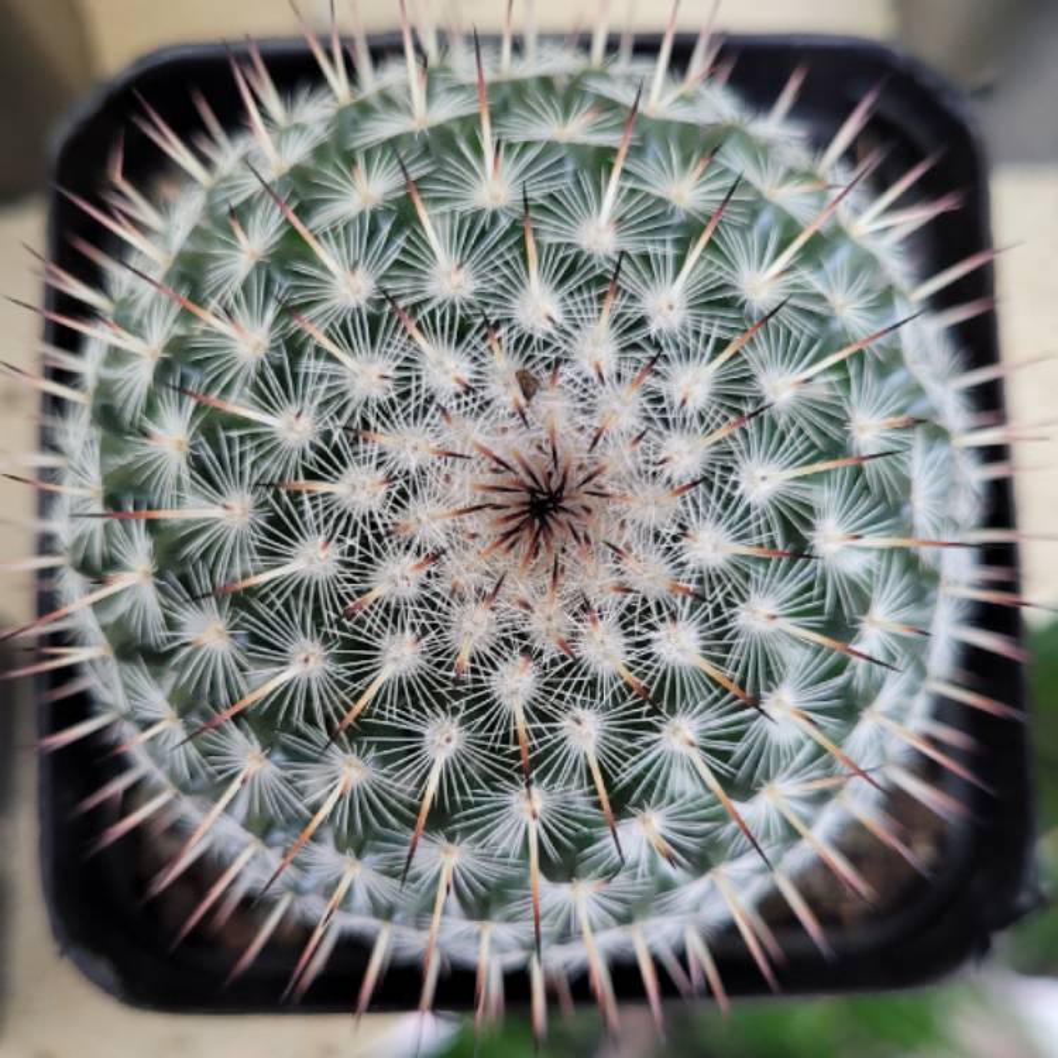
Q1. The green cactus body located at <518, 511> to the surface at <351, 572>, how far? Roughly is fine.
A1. That's roughly 1 cm.

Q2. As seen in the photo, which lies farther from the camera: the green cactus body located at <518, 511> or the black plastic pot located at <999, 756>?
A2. I think the black plastic pot.

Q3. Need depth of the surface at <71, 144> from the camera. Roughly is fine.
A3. 17 cm.

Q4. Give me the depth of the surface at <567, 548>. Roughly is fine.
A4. The surface at <567, 548> sits about 12 cm away.

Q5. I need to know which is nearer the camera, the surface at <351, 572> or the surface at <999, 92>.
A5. The surface at <351, 572> is closest.

